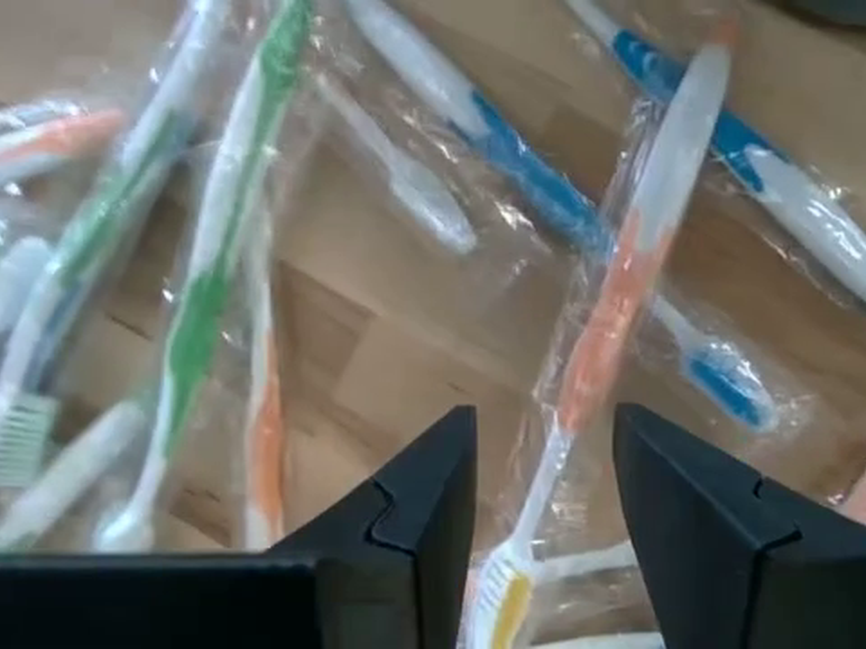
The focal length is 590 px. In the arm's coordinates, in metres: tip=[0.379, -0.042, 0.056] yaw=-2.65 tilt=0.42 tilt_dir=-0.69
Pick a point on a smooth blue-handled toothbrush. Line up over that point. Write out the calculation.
Smooth blue-handled toothbrush: at (778, 182)
Spot straight below the gripper: (569, 397)
Offset right in the image ≈ 0.056 m
Offset up in the image ≈ 0.058 m
Image right, in the arm's axes = (cos(yaw), sin(yaw)) = (cos(-2.65), sin(-2.65)) = (-0.882, -0.472)
Image up, in the arm's axes = (-sin(yaw), cos(yaw)) = (0.472, -0.882)
Move = offset right * image right + offset up * image up = 0.056 * (-0.882, -0.472) + 0.058 * (0.472, -0.882) = (-0.022, -0.078) m
New position = tip + move = (0.379, -0.042) + (-0.022, -0.078) = (0.357, -0.120) m
Distance to move = sqrt((-0.022)^2 + (-0.078)^2) = 0.081 m
Already lined up (within 0.02 m)? 0.081 >= 0.02, so no
